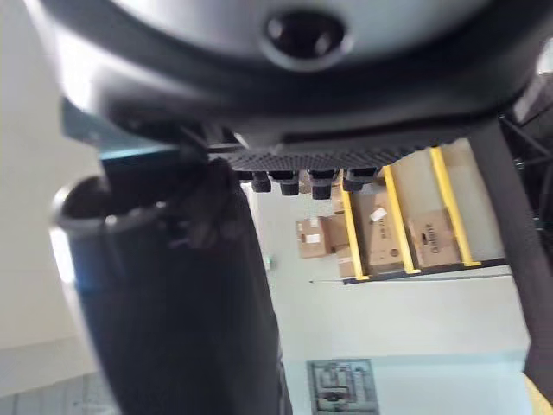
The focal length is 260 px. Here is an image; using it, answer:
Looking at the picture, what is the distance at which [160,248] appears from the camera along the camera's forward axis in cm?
4.8

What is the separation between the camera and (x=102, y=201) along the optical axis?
50mm

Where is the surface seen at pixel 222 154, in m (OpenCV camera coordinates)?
(-0.015, -0.014, 0.065)

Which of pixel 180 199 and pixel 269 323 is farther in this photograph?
pixel 269 323

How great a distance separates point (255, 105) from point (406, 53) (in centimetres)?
3.0

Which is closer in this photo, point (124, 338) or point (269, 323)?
point (124, 338)

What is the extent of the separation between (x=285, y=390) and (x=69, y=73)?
0.113 metres

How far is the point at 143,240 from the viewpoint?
47mm

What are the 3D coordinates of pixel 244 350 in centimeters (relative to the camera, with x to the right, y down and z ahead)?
(-0.9, 3.4, 6.3)

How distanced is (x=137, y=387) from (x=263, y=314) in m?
0.032

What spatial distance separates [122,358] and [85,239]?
0.077 ft

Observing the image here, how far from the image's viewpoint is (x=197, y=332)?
0.174 feet

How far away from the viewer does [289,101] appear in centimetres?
5.4

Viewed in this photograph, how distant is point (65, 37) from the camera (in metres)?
0.048

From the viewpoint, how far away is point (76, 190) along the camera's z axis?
5.1 centimetres

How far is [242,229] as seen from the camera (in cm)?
6.6

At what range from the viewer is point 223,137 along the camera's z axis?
2.33 inches

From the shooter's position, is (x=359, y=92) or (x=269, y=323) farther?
(x=269, y=323)

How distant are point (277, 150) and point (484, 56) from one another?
0.045 meters

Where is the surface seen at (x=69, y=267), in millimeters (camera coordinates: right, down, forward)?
(-37, 10, 45)

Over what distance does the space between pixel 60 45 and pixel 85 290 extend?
47 millimetres
